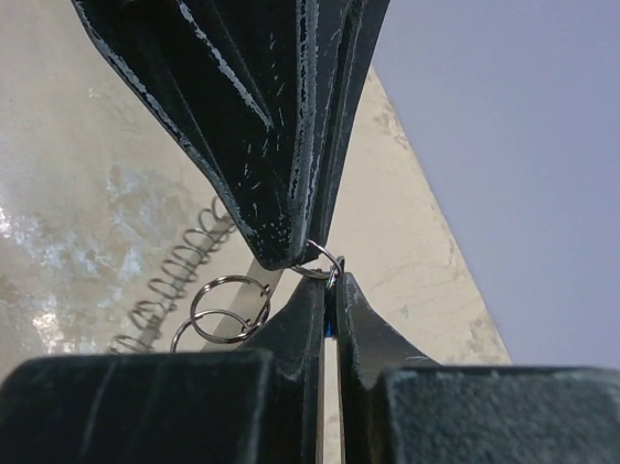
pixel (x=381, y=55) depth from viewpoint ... 663 mm
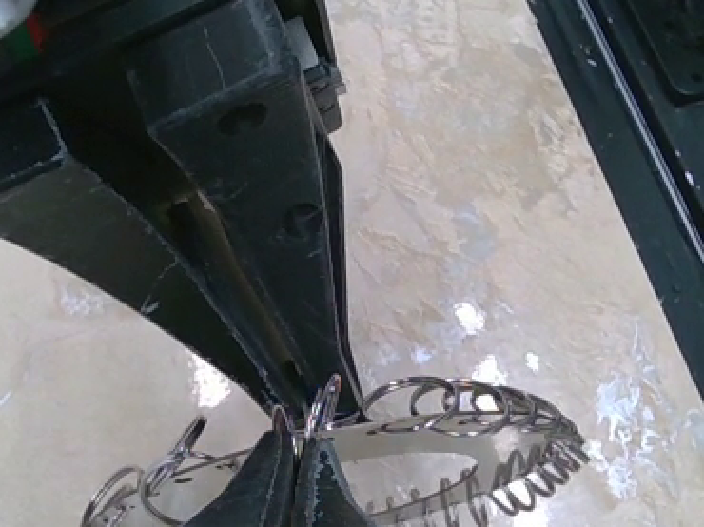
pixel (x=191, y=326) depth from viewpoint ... 149 mm
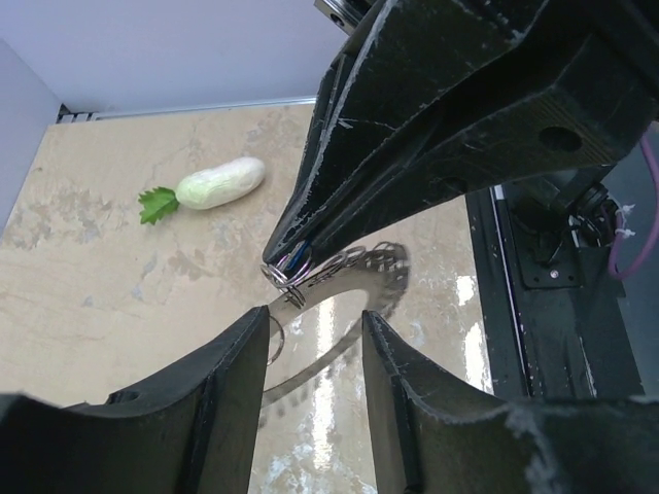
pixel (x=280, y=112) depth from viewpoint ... 660 mm
